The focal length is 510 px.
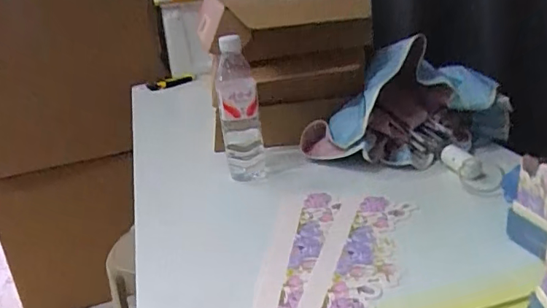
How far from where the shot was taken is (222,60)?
0.82m

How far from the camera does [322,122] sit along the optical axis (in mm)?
869

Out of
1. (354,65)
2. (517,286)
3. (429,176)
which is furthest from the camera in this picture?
(354,65)

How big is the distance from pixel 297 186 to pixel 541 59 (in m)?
0.43

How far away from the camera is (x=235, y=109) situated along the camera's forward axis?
0.77m

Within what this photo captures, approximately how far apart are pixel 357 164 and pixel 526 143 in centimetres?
30.7

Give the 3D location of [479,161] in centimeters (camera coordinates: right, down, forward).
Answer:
(28.9, 1.1, 71.8)

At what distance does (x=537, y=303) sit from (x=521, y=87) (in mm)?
476

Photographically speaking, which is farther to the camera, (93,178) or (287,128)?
(93,178)

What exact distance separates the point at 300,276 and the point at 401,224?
159mm

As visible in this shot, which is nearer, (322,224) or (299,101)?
(322,224)

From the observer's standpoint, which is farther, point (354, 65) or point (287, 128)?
point (287, 128)

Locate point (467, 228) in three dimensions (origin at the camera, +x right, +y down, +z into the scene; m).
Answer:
(0.234, 0.090, 0.617)

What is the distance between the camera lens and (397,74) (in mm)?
778

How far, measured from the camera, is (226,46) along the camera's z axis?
783mm

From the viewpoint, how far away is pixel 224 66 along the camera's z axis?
85.8cm

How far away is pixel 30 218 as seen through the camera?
1.50 metres

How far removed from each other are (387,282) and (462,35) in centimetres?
52.6

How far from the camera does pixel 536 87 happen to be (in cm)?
82.1

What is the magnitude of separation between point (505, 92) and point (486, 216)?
30.5 cm

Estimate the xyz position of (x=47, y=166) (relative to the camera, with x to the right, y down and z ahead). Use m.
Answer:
(-0.637, 0.036, 1.437)

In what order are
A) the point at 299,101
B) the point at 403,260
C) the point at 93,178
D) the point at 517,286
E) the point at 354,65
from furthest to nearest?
the point at 93,178 → the point at 299,101 → the point at 354,65 → the point at 403,260 → the point at 517,286

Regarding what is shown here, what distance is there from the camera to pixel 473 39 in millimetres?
898
